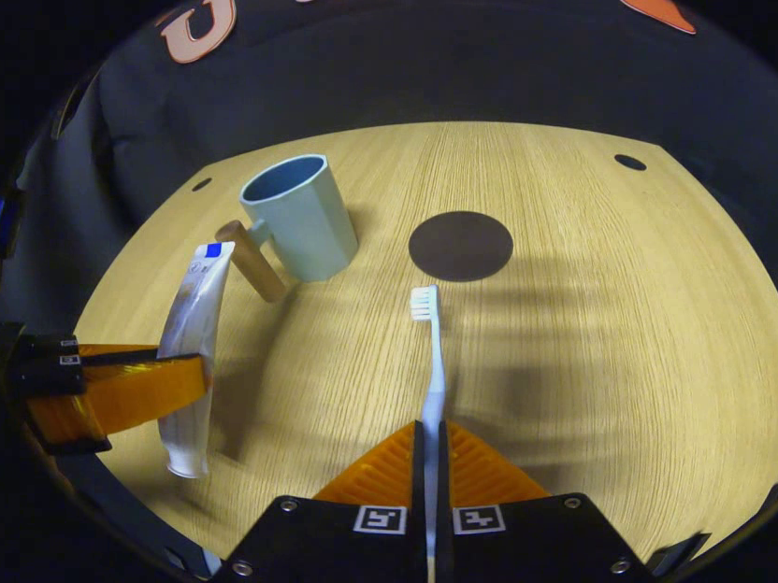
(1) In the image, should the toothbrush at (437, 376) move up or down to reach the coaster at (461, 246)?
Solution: up
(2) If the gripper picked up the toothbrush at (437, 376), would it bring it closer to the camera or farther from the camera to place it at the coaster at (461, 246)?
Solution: farther
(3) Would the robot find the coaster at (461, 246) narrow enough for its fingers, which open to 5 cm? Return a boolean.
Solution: false
